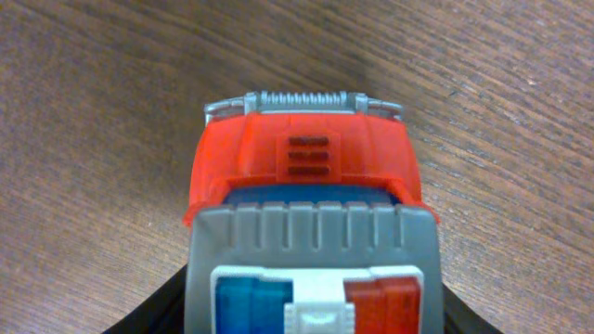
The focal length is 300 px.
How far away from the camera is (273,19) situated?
105mm

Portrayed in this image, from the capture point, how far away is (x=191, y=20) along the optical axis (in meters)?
0.105

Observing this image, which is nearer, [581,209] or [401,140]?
[401,140]

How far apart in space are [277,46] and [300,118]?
51 mm

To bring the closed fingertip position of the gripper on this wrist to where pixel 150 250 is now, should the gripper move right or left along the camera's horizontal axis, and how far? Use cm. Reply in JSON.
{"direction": "left", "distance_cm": 5.6}

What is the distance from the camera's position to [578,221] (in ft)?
0.378

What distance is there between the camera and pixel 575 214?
0.115 meters

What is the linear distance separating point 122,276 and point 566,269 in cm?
17.7

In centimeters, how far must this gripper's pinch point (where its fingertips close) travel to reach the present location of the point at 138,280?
6.8

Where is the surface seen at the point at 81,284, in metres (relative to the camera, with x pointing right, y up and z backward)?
(-0.086, -0.048, -0.120)

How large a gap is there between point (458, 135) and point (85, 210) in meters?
0.145

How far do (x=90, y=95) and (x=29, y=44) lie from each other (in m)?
0.027

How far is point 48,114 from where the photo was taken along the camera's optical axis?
110 millimetres

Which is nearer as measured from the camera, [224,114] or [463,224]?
[224,114]

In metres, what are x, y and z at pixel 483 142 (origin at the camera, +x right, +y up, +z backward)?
(0.070, 0.009, -0.111)

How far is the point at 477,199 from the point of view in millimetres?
114

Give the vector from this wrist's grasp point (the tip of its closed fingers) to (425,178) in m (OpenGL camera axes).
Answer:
(0.049, 0.030, -0.018)

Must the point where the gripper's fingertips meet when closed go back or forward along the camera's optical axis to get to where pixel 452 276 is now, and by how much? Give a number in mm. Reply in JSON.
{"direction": "forward", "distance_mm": 24}

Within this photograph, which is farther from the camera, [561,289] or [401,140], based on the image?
[561,289]

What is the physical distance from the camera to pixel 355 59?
0.350 ft

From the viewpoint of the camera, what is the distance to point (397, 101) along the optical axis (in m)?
0.109

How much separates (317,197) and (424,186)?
0.067 metres

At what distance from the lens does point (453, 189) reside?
4.47 inches

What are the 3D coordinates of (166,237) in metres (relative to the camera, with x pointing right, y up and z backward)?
(-0.050, -0.028, -0.117)

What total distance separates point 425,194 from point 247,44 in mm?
86
